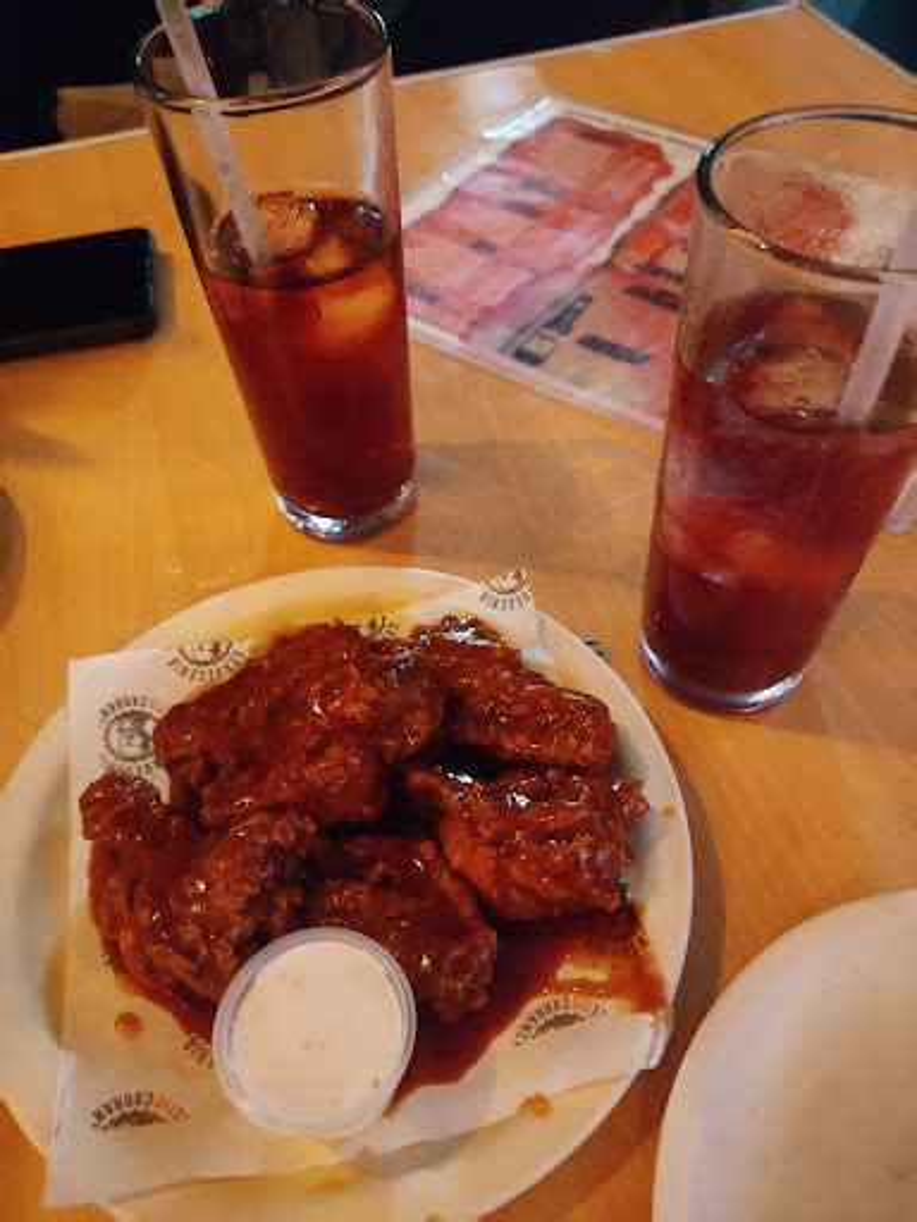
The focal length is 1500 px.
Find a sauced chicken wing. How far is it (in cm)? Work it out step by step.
Pixel: (302, 729)
Endpoints: (168, 769), (440, 686)
Size in pixels = √((440 − 168)² + (769 − 686)²) = 284 px
Physical size ≈ 8.9 cm
Depth = focal length × physical size / size in pixels = 1500 × 8.9 / 284 = 47.0 cm
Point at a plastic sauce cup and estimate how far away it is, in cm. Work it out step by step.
Pixel: (316, 1034)
Endpoints: (261, 1125), (368, 939)
Size in pixels = √((368 − 261)² + (1125 − 939)²) = 215 px
Physical size ≈ 6.0 cm
Depth = focal length × physical size / size in pixels = 1500 × 6.0 / 215 = 41.9 cm
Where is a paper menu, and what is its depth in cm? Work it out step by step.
Pixel: (559, 254)
Endpoints: (528, 110), (595, 409)
Size in pixels = √((595 − 528)² + (409 − 110)²) = 306 px
Physical size ≈ 14.1 cm
Depth = focal length × physical size / size in pixels = 1500 × 14.1 / 306 = 69.1 cm
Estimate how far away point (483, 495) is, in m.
0.584
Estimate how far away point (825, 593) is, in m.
0.465
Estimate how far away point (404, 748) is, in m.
0.460
